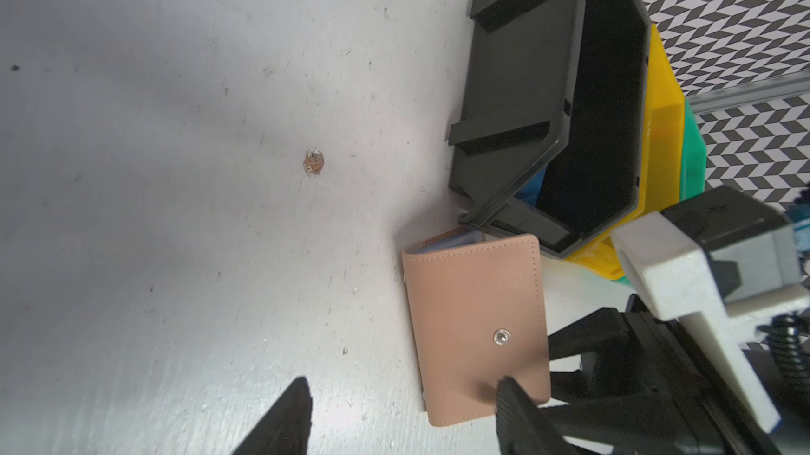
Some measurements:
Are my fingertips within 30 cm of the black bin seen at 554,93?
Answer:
Yes
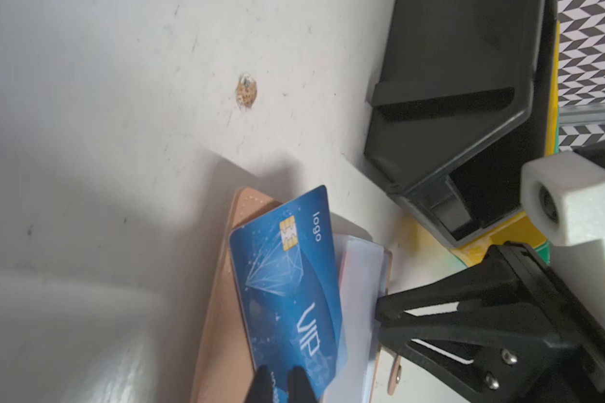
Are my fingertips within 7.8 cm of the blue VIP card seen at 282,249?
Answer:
Yes
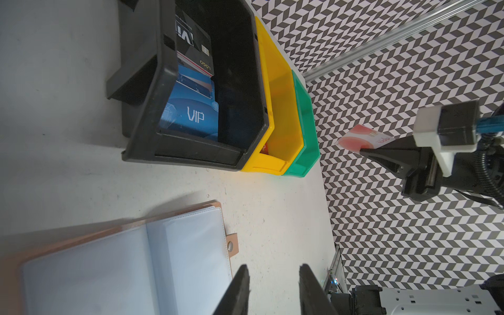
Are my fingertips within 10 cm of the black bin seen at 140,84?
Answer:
No
